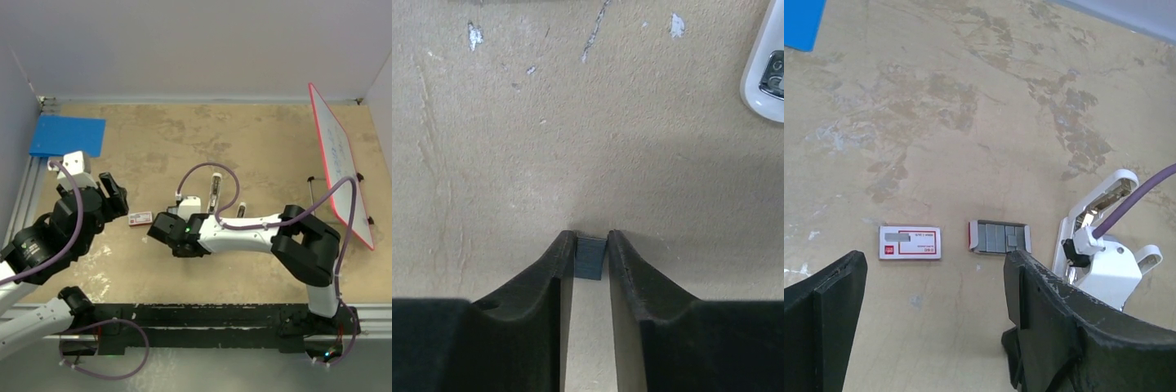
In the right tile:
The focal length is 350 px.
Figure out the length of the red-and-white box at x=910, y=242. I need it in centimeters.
6.9 centimeters
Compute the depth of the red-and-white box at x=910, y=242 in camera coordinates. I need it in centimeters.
39.2 centimeters
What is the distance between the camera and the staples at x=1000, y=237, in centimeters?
43.6 centimeters
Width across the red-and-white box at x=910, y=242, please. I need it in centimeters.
3.7 centimeters
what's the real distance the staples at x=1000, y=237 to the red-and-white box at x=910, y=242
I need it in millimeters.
114 millimeters
